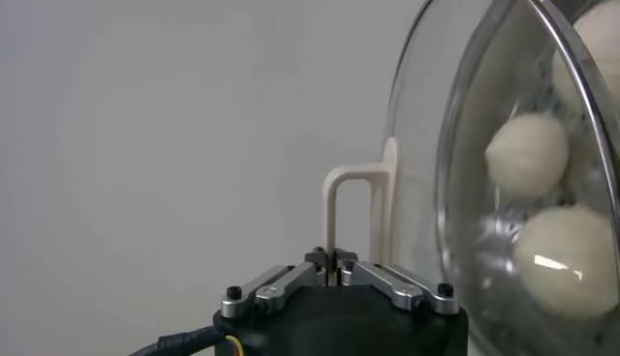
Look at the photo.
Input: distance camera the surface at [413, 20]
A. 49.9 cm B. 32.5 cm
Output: A
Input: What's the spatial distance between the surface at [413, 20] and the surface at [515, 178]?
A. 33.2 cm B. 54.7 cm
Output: A
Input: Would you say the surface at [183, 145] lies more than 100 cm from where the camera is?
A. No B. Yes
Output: A
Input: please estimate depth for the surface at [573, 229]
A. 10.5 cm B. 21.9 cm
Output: B
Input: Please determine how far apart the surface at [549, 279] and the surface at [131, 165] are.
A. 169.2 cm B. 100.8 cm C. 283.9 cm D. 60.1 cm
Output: D
